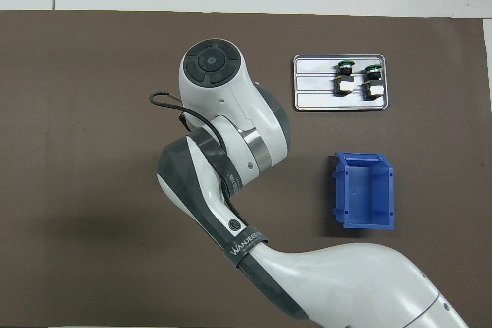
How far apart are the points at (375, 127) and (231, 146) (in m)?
0.62
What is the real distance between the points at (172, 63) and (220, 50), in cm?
50.7
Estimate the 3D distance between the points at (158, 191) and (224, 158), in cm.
46.8
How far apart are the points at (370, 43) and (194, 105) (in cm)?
68.2
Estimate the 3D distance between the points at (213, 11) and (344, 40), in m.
0.35
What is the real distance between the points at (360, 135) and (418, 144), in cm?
14.8
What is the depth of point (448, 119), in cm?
86.7
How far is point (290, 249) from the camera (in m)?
0.84
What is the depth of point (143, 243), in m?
0.84
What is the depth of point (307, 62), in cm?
87.7
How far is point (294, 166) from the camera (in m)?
0.85
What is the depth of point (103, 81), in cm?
87.5
